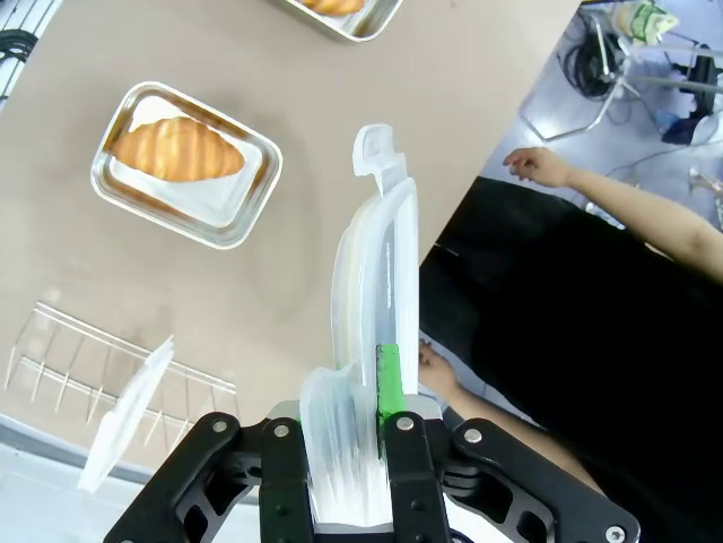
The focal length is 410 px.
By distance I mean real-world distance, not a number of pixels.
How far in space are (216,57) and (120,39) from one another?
11.5 centimetres

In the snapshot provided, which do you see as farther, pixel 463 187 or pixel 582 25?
pixel 582 25

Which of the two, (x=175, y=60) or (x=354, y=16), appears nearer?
(x=175, y=60)

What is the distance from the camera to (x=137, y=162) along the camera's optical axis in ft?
1.212

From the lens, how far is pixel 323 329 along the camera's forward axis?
581 mm

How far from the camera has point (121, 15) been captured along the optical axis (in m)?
0.323

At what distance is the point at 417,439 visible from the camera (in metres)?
0.097

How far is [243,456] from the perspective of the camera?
0.100 m

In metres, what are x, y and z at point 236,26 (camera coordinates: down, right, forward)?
(-0.282, -0.139, 0.383)

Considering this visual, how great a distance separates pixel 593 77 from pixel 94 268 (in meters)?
2.246

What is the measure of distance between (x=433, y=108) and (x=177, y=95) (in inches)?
13.00

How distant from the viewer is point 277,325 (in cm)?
54.7

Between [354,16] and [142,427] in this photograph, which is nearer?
[354,16]

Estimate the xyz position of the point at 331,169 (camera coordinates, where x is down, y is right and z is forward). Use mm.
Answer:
(-137, -37, 497)

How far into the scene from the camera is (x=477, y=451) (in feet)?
0.303

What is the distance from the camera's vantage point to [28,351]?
0.404 metres

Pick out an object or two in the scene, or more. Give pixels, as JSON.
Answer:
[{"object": "lid", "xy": [379, 284]}]

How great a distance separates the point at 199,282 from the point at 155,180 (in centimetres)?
13.7
